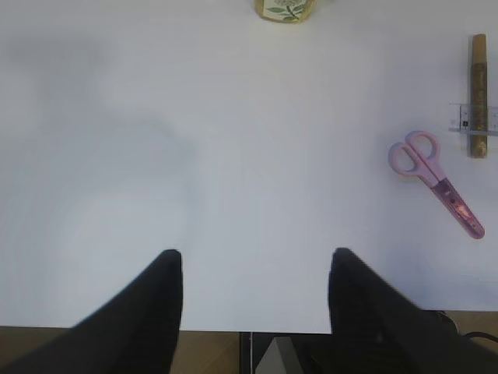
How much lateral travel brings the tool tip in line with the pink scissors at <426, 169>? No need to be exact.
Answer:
right: 18cm
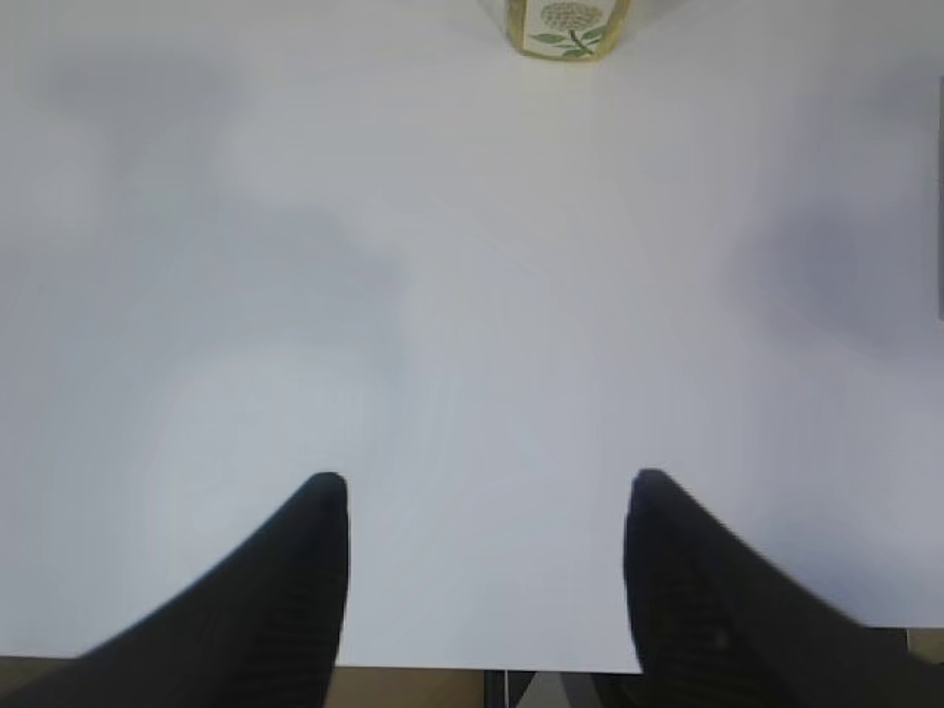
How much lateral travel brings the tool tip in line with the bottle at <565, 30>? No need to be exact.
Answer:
right: 4cm
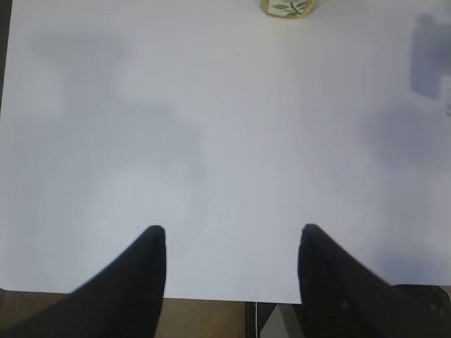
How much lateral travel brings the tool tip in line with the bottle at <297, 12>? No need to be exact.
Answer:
right: 7cm
